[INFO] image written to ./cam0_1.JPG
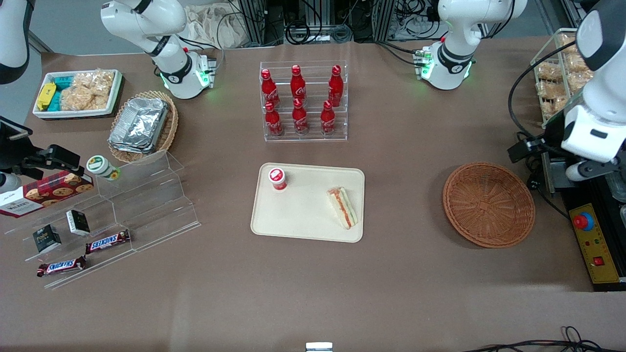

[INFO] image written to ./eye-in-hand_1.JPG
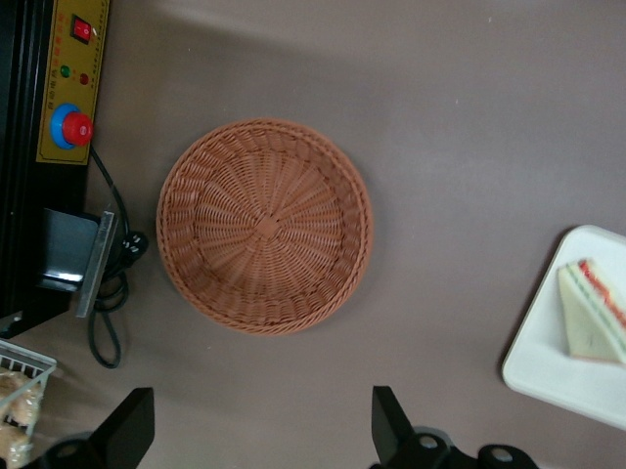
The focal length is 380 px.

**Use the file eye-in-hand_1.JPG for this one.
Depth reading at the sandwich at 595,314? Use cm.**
Around 52.2 cm

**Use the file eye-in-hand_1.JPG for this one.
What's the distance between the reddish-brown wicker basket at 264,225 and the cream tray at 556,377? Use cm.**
Around 49.1 cm

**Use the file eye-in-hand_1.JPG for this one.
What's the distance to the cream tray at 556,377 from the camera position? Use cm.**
Around 56.5 cm

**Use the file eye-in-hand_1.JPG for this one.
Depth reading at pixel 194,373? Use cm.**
Around 59.6 cm

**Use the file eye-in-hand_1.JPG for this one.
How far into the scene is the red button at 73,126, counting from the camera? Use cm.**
Around 46.5 cm

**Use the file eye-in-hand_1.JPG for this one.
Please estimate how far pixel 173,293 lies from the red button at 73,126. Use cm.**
Around 26.2 cm

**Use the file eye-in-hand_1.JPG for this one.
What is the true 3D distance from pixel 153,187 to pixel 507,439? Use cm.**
Around 66.3 cm

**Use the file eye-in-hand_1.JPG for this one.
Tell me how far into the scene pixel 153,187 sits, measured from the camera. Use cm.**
Around 55.2 cm

